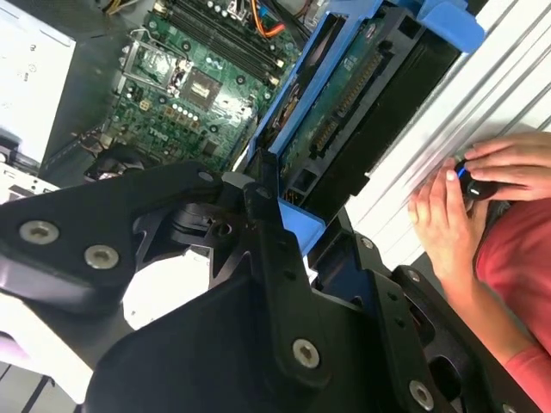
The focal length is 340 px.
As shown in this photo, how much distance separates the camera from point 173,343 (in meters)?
0.062

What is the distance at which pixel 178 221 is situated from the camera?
10.2 cm

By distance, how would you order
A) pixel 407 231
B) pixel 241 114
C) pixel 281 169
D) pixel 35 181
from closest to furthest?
pixel 281 169
pixel 35 181
pixel 241 114
pixel 407 231

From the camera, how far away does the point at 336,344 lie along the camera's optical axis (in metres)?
0.077

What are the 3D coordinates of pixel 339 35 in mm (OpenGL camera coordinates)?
(27, 69, -138)

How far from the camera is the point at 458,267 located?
0.541m

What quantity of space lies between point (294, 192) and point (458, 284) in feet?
1.807

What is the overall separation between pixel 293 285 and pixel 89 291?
4.1cm

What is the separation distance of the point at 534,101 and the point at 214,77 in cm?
43.0

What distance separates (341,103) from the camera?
4.56 inches

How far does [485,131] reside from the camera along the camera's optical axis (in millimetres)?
481

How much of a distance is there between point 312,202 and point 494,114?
1.517ft

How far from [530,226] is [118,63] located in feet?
2.606

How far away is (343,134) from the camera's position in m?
0.118

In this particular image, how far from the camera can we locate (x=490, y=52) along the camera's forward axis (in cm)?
42.8

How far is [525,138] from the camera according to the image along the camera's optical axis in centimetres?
44.4

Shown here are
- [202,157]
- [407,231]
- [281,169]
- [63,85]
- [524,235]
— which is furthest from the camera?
[524,235]

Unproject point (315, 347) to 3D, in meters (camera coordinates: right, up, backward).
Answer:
(0.008, -0.027, -0.065)

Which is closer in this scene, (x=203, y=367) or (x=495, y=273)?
(x=203, y=367)

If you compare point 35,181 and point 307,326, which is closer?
point 307,326

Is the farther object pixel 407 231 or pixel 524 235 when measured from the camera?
pixel 524 235

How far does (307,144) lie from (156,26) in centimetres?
36.2

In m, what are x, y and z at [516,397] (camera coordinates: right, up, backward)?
(0.059, -0.047, -0.082)
